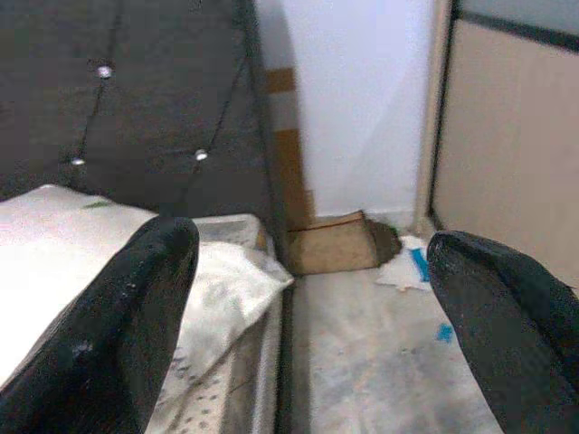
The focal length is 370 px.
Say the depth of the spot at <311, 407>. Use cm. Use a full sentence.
The spot at <311, 407> sits 83.4 centimetres from the camera.
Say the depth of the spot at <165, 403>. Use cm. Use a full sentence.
The spot at <165, 403> sits 43.5 centimetres from the camera.
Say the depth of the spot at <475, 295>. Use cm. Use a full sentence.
The spot at <475, 295> sits 8.0 centimetres from the camera.
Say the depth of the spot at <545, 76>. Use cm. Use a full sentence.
The spot at <545, 76> sits 57.5 centimetres from the camera.
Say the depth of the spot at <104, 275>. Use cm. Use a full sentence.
The spot at <104, 275> sits 6.8 centimetres from the camera.
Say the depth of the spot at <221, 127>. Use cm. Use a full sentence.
The spot at <221, 127> sits 69.6 centimetres from the camera.
